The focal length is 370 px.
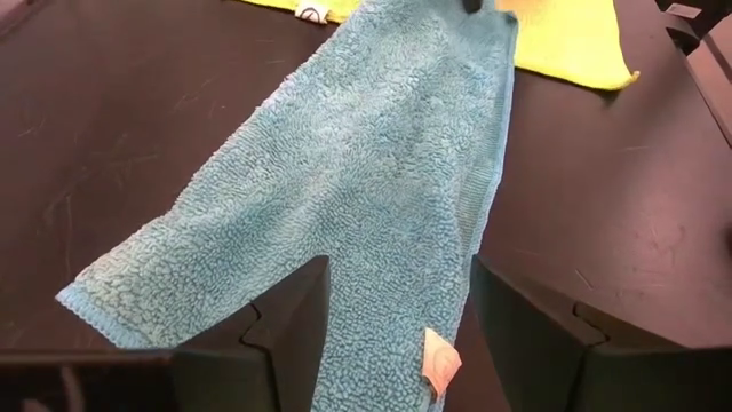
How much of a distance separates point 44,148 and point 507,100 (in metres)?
0.259

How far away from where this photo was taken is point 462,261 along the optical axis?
0.593 feet

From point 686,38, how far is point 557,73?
0.542 feet

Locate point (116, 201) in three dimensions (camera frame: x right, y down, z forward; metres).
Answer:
(-0.118, -0.003, 0.170)

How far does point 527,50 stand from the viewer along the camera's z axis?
0.895 ft

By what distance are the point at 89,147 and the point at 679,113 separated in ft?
1.257

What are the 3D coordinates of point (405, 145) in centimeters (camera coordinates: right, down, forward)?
(2.0, -3.5, 20.3)

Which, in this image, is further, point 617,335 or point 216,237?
point 216,237

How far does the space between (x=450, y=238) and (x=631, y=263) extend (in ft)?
0.355

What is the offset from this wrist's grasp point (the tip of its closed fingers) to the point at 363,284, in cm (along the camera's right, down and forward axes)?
(-1.3, 1.5, 5.7)

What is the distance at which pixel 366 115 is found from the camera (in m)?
0.206

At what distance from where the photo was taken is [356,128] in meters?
0.201

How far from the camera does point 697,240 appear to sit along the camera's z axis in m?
0.216

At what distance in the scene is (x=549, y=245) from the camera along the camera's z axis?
0.651 feet

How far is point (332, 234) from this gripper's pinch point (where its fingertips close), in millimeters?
70

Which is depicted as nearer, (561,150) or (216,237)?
(216,237)

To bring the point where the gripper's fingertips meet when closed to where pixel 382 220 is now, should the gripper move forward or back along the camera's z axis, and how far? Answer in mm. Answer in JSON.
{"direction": "forward", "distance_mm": 72}

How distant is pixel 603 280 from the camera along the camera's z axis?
0.193 metres

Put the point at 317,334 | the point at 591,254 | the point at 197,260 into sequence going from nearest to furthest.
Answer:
the point at 317,334, the point at 197,260, the point at 591,254

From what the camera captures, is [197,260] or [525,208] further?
[525,208]

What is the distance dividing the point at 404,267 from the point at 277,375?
0.115 metres

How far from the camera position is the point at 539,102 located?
0.828 feet

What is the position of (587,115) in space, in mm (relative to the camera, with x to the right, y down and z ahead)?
(151, -65, 255)

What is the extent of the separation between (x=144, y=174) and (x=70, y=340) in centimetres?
7.8

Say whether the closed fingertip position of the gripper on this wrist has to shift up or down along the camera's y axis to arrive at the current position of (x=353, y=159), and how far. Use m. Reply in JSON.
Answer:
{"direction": "up", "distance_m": 0.045}

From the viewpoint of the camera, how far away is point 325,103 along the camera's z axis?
209 mm

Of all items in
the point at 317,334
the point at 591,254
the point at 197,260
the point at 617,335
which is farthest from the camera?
the point at 591,254
